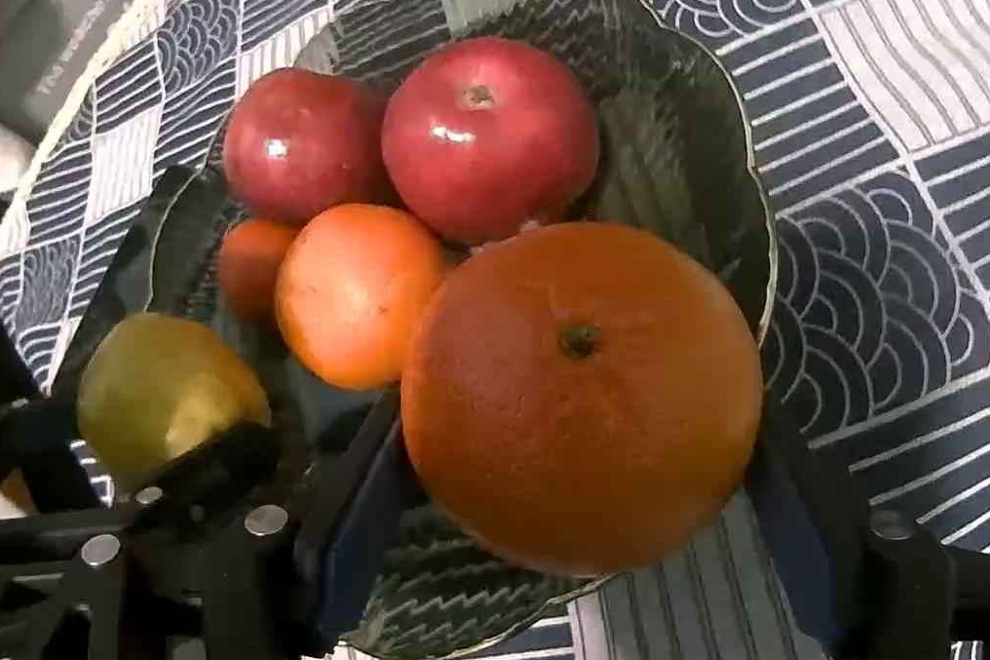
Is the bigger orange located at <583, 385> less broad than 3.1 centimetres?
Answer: no
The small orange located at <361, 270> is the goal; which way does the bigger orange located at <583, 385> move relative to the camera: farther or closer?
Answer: farther
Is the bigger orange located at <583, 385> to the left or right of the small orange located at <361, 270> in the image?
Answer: right
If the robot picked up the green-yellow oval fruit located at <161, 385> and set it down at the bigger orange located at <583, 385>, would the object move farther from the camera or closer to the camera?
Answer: closer
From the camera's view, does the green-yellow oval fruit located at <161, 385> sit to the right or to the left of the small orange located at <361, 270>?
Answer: left
